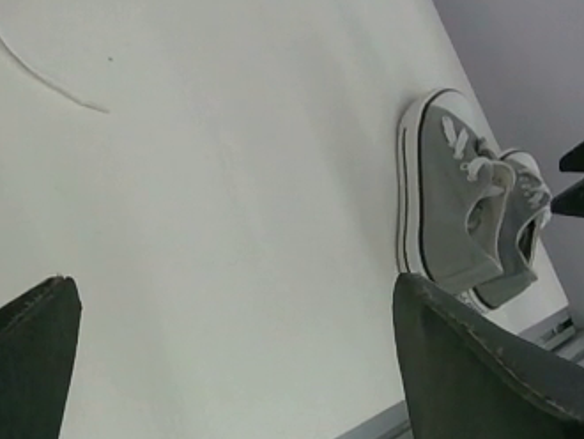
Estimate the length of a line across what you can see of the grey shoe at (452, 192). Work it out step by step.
Real size ≈ 9.5 cm
Opposite edges: (400, 192), (508, 192)
Size in pixels = 508 - 400 = 108 px
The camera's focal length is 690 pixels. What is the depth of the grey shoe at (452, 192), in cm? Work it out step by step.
Depth = focal length × real size / size in pixels = 690 × 9.5 / 108 = 60.7 cm
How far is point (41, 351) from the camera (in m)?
0.122
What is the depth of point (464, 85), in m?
0.853
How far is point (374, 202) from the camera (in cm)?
62.0
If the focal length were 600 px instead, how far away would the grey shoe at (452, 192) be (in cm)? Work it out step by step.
Depth = focal length × real size / size in pixels = 600 × 9.5 / 108 = 52.8 cm
